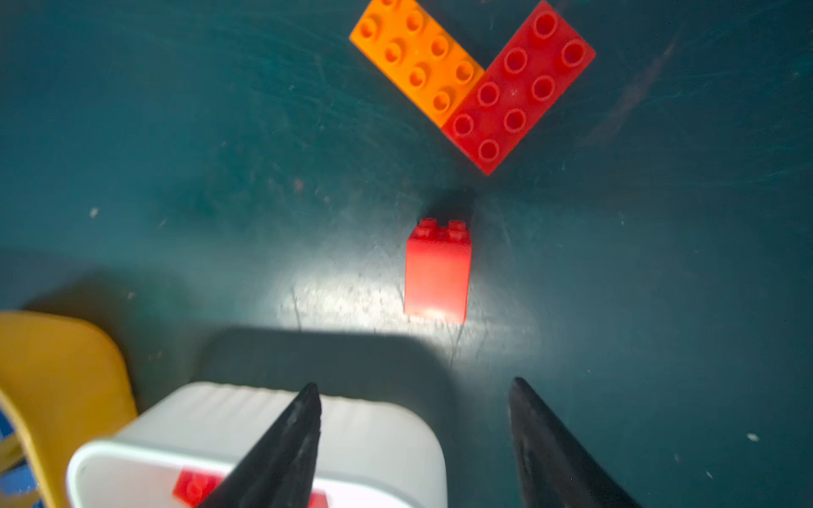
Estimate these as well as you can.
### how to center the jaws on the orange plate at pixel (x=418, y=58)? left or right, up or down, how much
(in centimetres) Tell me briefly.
Jog 0.7 centimetres right and 9.6 centimetres up.

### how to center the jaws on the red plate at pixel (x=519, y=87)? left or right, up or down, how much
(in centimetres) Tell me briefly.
Jog 5.1 centimetres right and 8.4 centimetres up.

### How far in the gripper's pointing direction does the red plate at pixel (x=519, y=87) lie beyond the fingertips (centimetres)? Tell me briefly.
Approximately 7.8 centimetres.

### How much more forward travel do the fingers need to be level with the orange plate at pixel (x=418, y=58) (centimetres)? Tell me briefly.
9.8 centimetres along the approach axis.

